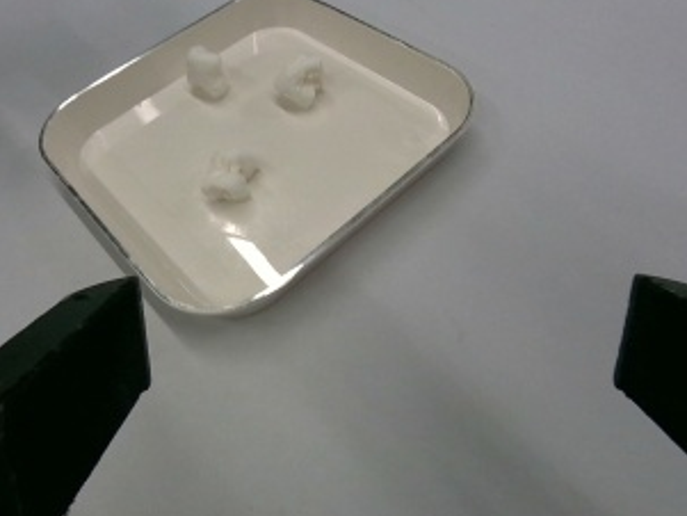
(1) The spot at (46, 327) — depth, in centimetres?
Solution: 7.1
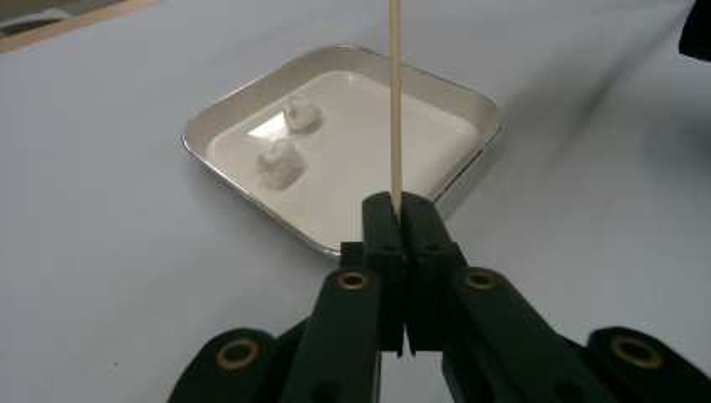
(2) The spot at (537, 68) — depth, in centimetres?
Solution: 29.1
